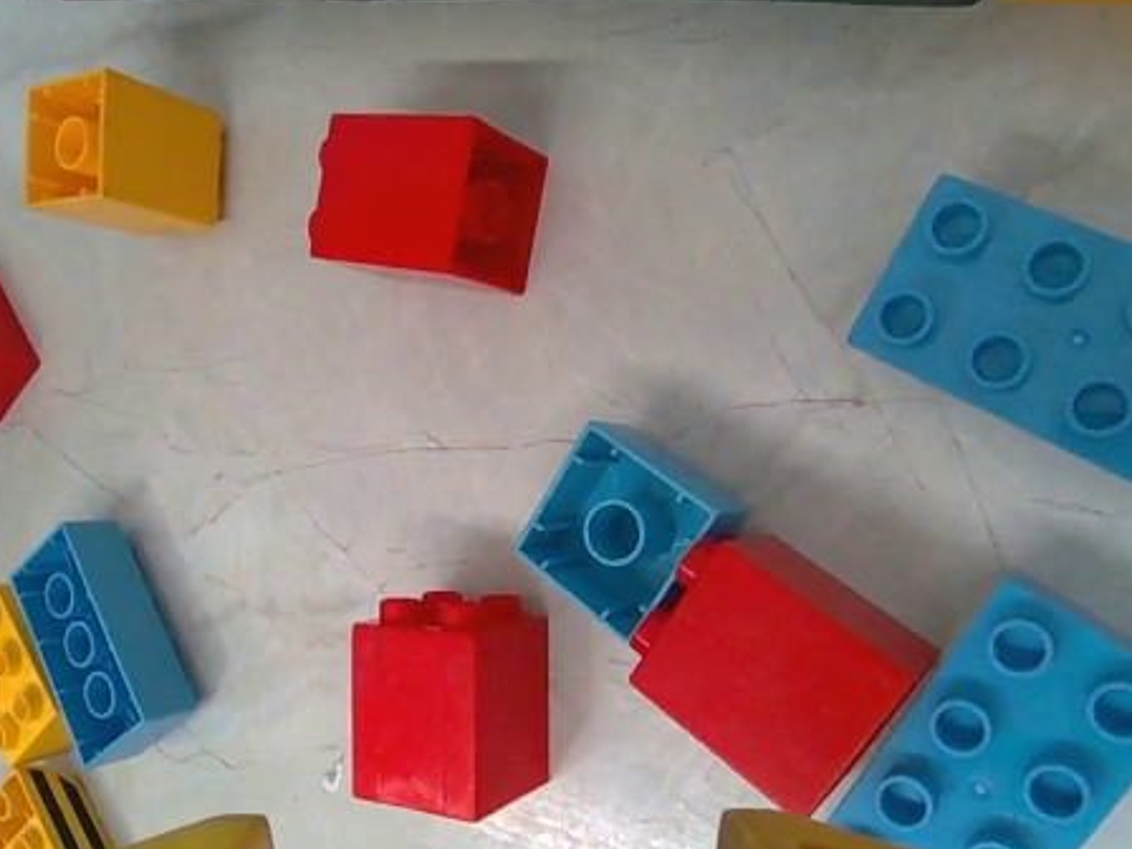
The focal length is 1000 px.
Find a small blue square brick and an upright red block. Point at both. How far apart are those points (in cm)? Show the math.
Small blue square brick: pixel (620, 536), depth: about 19.9 cm
Upright red block: pixel (451, 703), depth: about 20.2 cm
Offset in the image plane: about 4.8 cm
Depth offset = 20.2 - 19.9 = 0.3 cm
Straight-line distance = sqrt(offset in the image plane^2 + depth offset^2) = sqrt(4.8^2 + 0.3^2) = 4.8 cm
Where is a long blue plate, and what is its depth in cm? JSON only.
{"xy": [1082, 344], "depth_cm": 15.2}
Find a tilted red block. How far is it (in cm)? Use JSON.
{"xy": [784, 670], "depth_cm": 16.6}
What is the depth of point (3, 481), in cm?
33.6
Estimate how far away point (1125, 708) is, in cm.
15.0
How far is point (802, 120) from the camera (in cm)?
19.4
